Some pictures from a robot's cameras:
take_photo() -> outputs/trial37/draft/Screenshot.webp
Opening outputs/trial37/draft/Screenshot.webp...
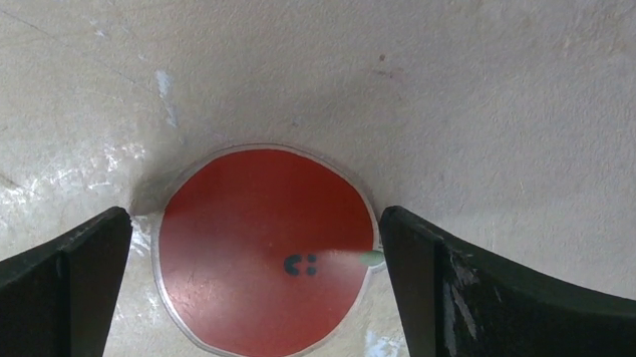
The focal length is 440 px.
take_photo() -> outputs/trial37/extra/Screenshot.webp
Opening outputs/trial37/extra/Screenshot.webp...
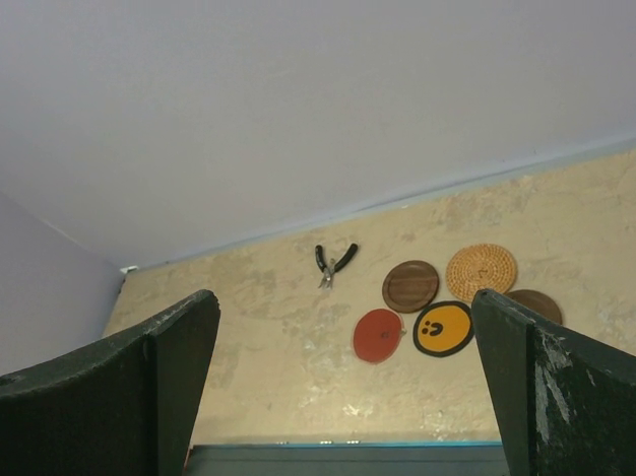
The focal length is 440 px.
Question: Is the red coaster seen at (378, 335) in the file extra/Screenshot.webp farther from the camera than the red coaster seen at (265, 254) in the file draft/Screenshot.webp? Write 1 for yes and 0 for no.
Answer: 1

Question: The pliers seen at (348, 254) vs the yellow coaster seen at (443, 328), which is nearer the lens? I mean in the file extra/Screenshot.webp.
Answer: the yellow coaster

